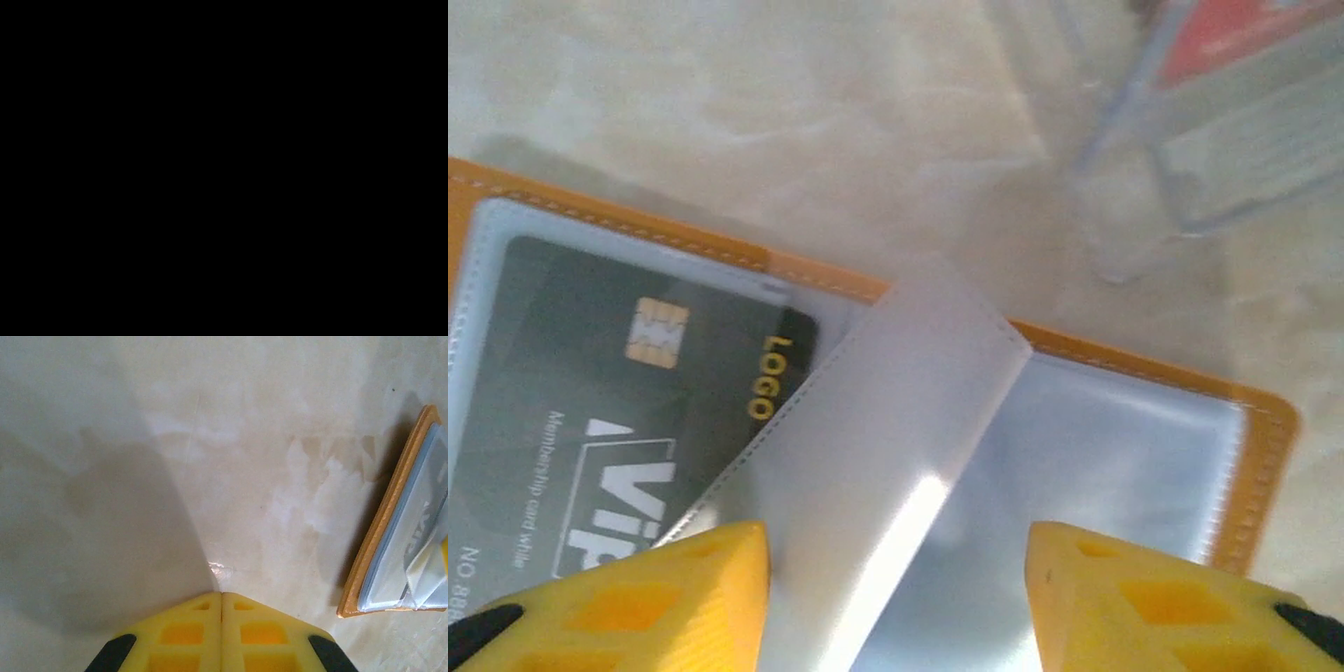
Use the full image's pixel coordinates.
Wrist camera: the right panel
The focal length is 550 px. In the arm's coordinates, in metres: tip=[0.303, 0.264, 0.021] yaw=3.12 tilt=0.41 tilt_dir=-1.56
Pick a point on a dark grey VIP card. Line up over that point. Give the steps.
Dark grey VIP card: at (617, 407)
Spot straight below the gripper: (899, 550)
Error right in the image: about -0.052 m
Error up in the image: about 0.024 m
Image right, in the arm's axes = (cos(yaw), sin(yaw)) = (cos(3.12), sin(3.12)) = (-1.000, 0.022)
Image up, in the arm's axes = (-sin(yaw), cos(yaw)) = (-0.022, -1.000)
Move = error right * image right + error up * image up = -0.052 * (-1.000, 0.022) + 0.024 * (-0.022, -1.000) = (0.051, -0.025) m
Goal = tip + move = (0.303, 0.264) + (0.051, -0.025) = (0.354, 0.239) m
Distance to move = sqrt(0.051^2 + (-0.025)^2) = 0.057 m
Lined up already (within 0.02 m)? 0.057 >= 0.02, so no
